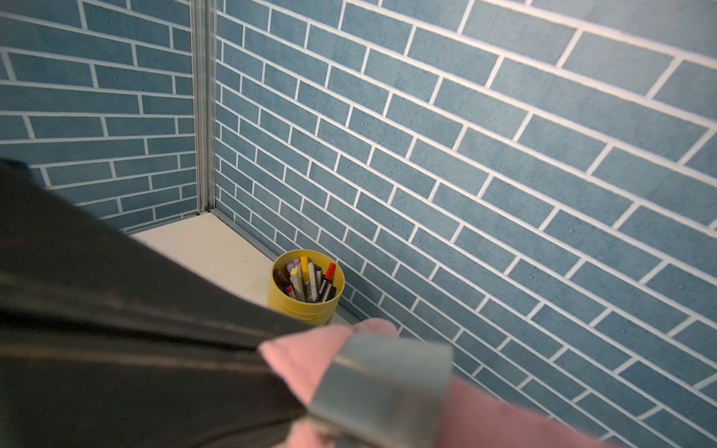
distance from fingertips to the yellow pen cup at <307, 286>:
36.4 cm
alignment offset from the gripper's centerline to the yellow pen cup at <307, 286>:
Left: 10.0 cm and down: 19.1 cm
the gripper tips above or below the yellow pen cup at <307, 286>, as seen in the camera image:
Below
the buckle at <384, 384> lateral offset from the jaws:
Right: 0.4 cm
